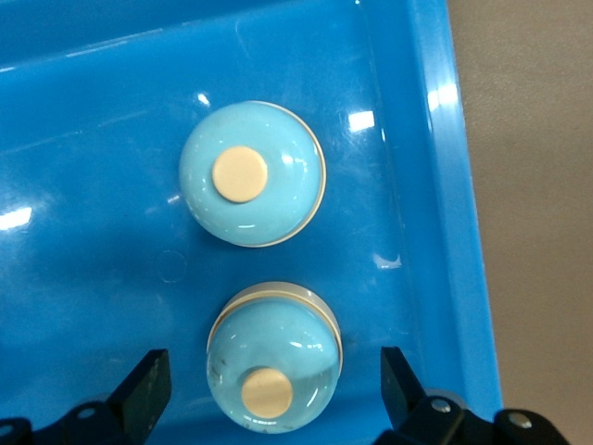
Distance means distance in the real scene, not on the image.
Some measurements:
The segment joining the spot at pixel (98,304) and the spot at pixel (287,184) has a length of 122 mm.
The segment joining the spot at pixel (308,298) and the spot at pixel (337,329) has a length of 22 mm.
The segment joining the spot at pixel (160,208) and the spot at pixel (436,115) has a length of 131 mm.
